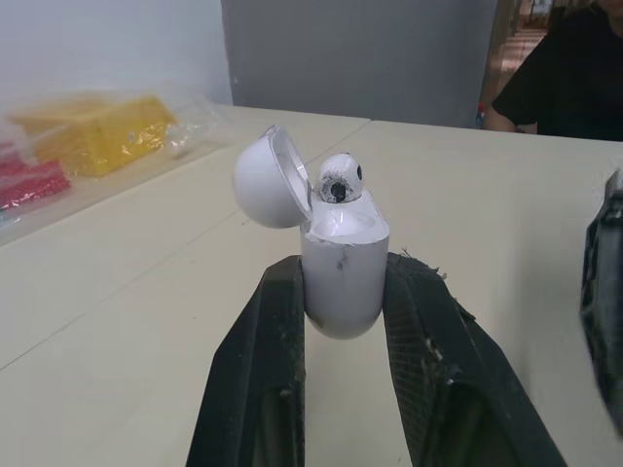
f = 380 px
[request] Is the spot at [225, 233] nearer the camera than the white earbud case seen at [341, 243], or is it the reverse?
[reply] the white earbud case seen at [341, 243]
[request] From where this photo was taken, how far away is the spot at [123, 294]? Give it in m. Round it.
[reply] 0.25 metres
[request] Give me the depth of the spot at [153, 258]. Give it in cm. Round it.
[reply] 29 centimetres
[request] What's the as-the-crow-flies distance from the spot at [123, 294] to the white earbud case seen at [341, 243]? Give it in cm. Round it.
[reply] 23 centimetres
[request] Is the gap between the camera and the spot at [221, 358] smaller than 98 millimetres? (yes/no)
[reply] yes
